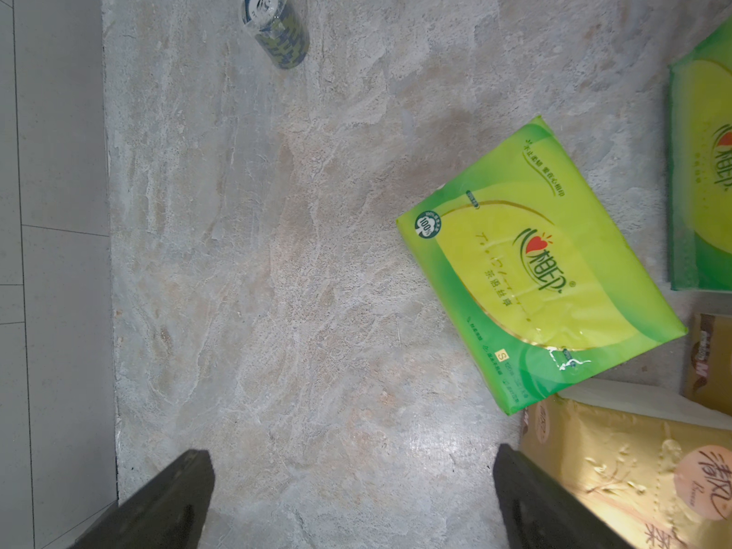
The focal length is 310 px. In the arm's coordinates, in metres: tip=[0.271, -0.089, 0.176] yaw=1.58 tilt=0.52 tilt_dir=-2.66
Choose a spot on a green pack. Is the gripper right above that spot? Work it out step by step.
Green pack: pixel (556, 305)
Going straight down, the gripper lands at: (407, 348)
Offset right in the image ≈ 0.085 m
Offset up in the image ≈ 0.039 m
Image right, in the arm's axes = (cos(yaw), sin(yaw)) = (cos(1.58), sin(1.58)) = (-0.009, 1.000)
Image up, in the arm's axes = (-sin(yaw), cos(yaw)) = (-1.000, -0.009)
Move = offset right * image right + offset up * image up = 0.085 * (-0.009, 1.000) + 0.039 * (-1.000, -0.009) = (-0.040, 0.085) m
Goal = tip + move = (0.271, -0.089) + (-0.040, 0.085) = (0.231, -0.004) m
Length of the move = sqrt((-0.040)^2 + 0.085^2) = 0.094 m
Lined up (within 0.02 m)? 0.094 >= 0.02, so no
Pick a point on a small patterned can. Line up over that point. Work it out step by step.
Small patterned can: pixel (272, 23)
Going straight down, the gripper lands at: (407, 348)
Offset right in the image ≈ -0.096 m
Offset up in the image ≈ 0.234 m
Image right, in the arm's axes = (cos(yaw), sin(yaw)) = (cos(1.58), sin(1.58)) = (-0.009, 1.000)
Image up, in the arm's axes = (-sin(yaw), cos(yaw)) = (-1.000, -0.009)
Move = offset right * image right + offset up * image up = -0.096 * (-0.009, 1.000) + 0.234 * (-1.000, -0.009) = (-0.233, -0.098) m
Goal = tip + move = (0.271, -0.089) + (-0.233, -0.098) = (0.038, -0.187) m
Length of the move = sqrt((-0.233)^2 + (-0.098)^2) = 0.253 m
Already lined up (within 0.02 m)? 0.253 >= 0.02, so no
